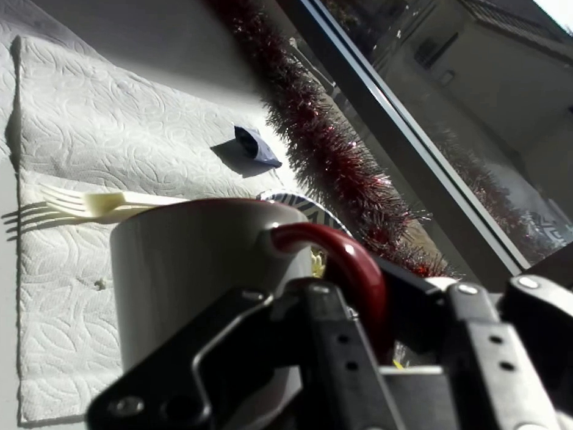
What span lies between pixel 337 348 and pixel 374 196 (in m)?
0.500

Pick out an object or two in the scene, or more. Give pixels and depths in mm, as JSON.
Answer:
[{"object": "pale fork", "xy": [104, 203], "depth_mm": 344}]

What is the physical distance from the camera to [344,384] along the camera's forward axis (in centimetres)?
8.2

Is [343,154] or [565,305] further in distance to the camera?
[343,154]

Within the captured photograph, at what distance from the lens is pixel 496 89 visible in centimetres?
119.5

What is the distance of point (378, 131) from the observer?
31.19 inches

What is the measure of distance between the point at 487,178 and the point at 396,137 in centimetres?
33.7

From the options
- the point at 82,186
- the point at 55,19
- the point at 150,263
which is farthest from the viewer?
the point at 55,19

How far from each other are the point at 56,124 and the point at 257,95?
349mm

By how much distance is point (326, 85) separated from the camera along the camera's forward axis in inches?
33.61

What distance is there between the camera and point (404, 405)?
88mm

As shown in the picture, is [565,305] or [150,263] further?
[150,263]

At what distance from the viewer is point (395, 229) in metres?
0.554

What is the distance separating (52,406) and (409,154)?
2.136 feet

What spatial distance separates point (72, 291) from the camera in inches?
11.39

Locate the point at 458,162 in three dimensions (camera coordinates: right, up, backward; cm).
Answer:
(34.6, 10.5, -92.0)

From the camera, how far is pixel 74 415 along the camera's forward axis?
24.5 cm

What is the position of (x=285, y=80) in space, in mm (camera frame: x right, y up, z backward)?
(-2, 207, -692)
